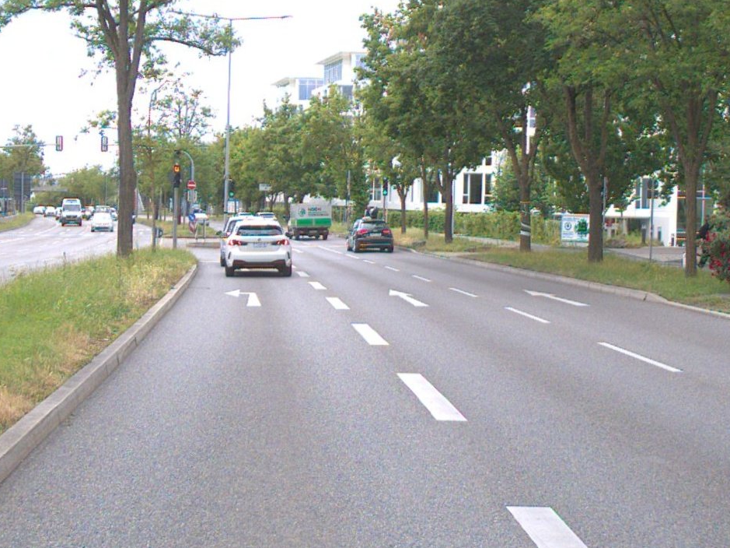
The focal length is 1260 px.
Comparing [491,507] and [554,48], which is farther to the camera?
[554,48]

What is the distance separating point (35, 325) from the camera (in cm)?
1408

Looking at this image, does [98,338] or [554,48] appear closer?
[98,338]

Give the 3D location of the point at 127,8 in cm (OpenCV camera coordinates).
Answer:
(-624, -666, 3262)

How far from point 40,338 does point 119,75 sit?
2093 centimetres

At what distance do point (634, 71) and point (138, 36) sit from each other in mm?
12662

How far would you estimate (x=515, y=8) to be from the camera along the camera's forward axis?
35.9m

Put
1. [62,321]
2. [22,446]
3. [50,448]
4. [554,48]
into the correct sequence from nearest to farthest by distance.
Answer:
[22,446], [50,448], [62,321], [554,48]

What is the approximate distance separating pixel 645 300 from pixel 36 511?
19210 millimetres

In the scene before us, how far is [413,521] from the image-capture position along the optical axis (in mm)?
6570

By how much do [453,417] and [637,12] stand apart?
1777 centimetres

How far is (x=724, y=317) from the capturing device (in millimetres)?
20464

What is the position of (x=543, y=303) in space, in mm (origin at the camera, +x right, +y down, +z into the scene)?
(3335, 514, 23726)

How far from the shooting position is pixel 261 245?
110 ft

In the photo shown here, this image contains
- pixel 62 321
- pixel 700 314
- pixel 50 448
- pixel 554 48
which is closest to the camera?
pixel 50 448

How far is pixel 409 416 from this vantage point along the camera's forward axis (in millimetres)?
10026

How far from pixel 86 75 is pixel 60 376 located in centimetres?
2370

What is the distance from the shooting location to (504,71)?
111ft

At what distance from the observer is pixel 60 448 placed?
832 centimetres

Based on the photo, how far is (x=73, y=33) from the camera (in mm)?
36561

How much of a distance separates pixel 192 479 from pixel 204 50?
26.8 m

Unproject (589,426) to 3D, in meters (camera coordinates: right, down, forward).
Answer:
(1.72, 1.11, 9.78)

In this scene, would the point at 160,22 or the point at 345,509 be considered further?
the point at 160,22
